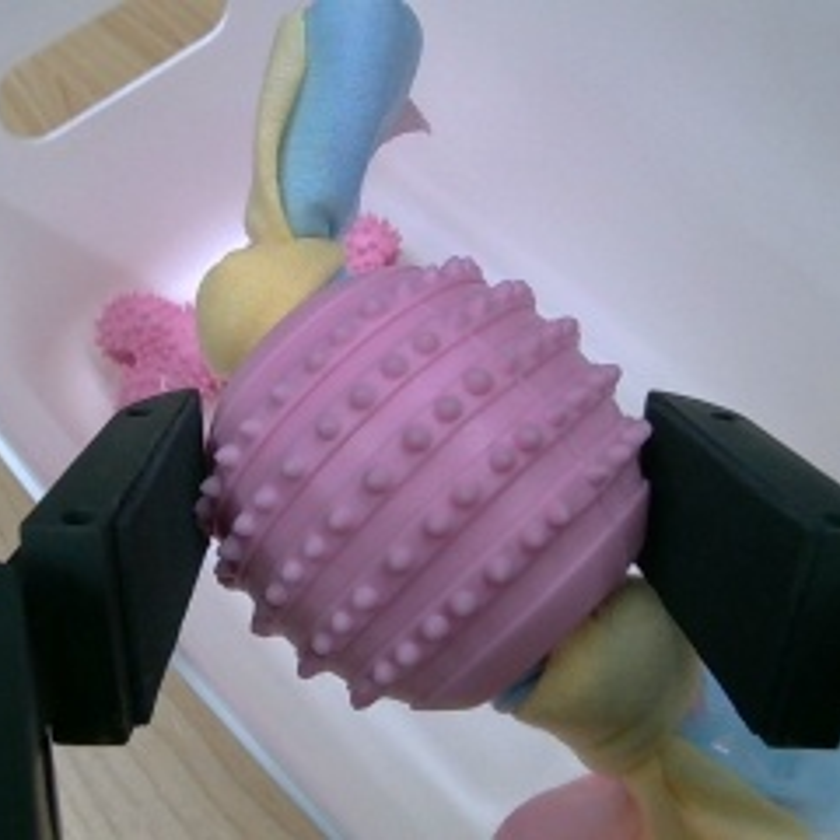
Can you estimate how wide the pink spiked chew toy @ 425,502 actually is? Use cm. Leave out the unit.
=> 5.0
